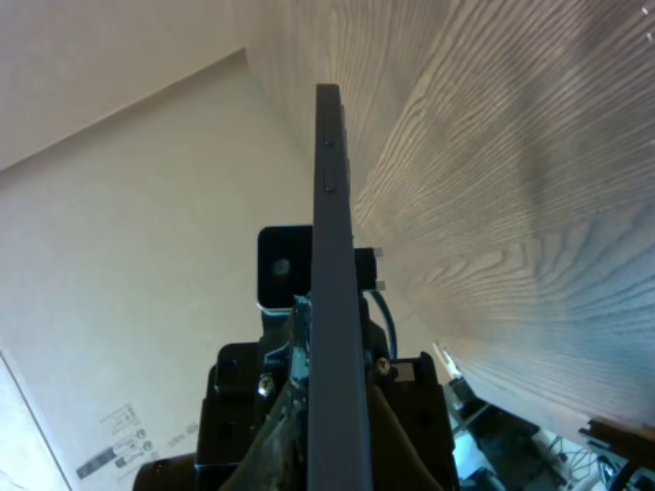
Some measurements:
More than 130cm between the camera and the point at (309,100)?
No

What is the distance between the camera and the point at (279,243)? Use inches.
8.7

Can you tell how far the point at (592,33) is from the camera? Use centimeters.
20.3

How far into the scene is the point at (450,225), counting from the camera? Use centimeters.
47.8

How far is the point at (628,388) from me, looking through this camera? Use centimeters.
35.1

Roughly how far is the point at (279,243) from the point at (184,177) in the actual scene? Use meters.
0.711

